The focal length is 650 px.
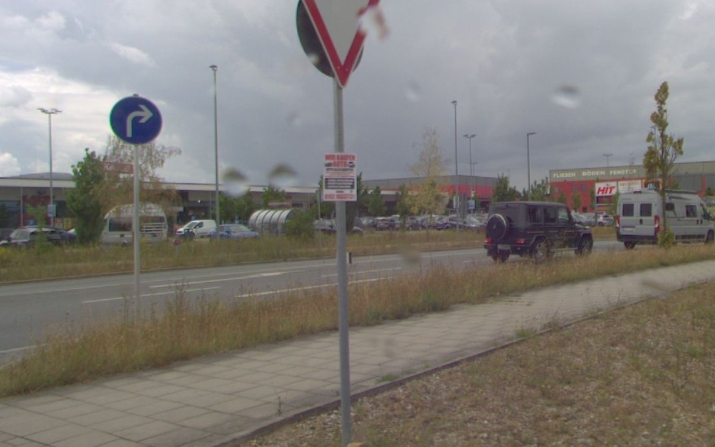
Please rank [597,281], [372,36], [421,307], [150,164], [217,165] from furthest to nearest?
[217,165] → [150,164] → [597,281] → [421,307] → [372,36]

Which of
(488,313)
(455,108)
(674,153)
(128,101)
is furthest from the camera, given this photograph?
(455,108)

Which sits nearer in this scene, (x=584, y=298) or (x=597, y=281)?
(x=584, y=298)

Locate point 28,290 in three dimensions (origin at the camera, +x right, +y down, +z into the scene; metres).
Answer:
(-7.50, 1.46, 16.59)

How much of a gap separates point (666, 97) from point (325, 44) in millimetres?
19158

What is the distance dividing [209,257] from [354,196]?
68.3 feet

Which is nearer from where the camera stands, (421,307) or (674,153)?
(421,307)

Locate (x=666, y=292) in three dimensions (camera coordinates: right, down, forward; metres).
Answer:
(5.19, 1.13, 10.33)

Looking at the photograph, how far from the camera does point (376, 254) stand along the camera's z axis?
29.0 m

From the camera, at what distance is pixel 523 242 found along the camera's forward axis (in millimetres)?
19842

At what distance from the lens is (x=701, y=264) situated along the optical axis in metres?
17.4

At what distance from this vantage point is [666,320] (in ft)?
25.3

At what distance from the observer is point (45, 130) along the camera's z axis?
8555 mm

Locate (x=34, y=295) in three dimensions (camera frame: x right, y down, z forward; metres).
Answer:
(-6.66, 1.43, 14.94)

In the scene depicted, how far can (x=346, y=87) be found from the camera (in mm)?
4241

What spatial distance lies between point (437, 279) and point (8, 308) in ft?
25.7

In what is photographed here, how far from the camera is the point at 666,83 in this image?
20.0m

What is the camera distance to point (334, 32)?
4.17 metres

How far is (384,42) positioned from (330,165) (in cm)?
5786

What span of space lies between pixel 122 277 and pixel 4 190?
204 feet

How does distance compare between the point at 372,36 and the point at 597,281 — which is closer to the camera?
the point at 372,36

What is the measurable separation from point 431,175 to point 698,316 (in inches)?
1382

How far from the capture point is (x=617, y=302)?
9.82 metres
